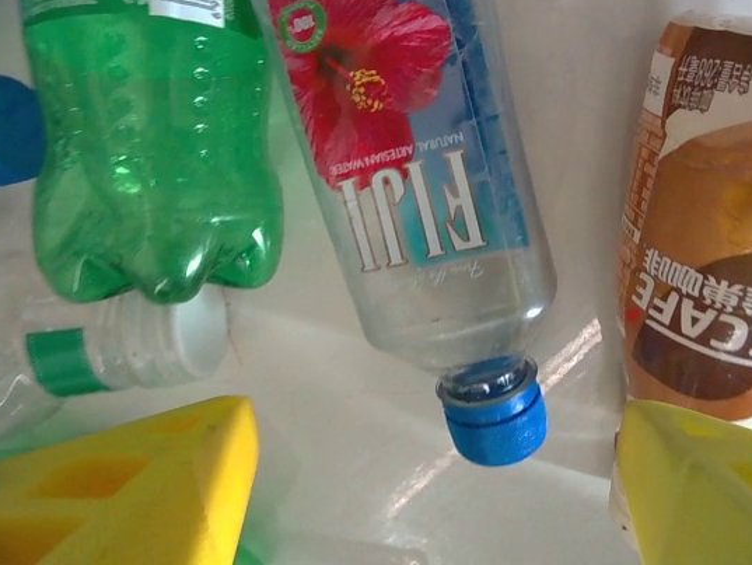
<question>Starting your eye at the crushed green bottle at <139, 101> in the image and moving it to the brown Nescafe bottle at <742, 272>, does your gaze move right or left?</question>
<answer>right</answer>
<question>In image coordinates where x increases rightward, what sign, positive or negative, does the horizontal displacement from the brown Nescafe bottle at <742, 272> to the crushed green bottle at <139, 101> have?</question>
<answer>negative</answer>
